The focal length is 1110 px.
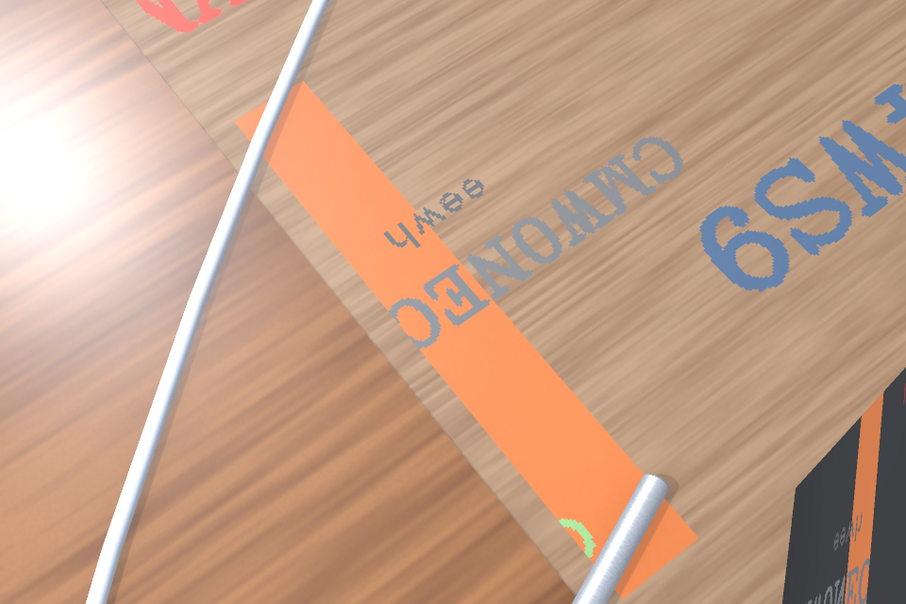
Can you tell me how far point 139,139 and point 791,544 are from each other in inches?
6.55

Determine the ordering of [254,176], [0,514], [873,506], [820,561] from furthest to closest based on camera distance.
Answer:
[254,176]
[0,514]
[820,561]
[873,506]

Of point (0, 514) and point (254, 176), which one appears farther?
point (254, 176)

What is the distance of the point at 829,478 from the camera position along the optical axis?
193 mm

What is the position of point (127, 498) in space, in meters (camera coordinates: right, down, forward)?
(-0.063, 0.038, 0.213)

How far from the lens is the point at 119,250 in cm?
24.2

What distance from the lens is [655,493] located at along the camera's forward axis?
0.693 ft

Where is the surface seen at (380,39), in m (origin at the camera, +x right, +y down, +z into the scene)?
(-0.018, -0.064, 0.269)

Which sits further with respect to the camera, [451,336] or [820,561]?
[451,336]

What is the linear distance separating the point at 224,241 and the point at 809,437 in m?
0.129

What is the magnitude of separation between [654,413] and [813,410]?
0.106ft

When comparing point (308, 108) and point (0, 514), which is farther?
point (308, 108)

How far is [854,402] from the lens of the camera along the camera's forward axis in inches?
8.88

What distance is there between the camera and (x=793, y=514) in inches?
8.41

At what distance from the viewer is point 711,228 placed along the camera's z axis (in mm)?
244

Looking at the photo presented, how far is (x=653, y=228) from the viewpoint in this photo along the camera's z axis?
0.244 m

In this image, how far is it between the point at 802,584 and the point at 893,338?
64mm

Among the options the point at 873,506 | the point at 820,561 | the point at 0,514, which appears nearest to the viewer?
the point at 873,506

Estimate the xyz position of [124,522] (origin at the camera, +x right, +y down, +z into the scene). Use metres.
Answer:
(-0.063, 0.042, 0.211)

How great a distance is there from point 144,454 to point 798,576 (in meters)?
0.126

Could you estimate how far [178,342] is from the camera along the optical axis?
228 mm

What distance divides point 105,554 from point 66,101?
111 millimetres

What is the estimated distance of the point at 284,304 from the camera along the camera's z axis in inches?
9.28
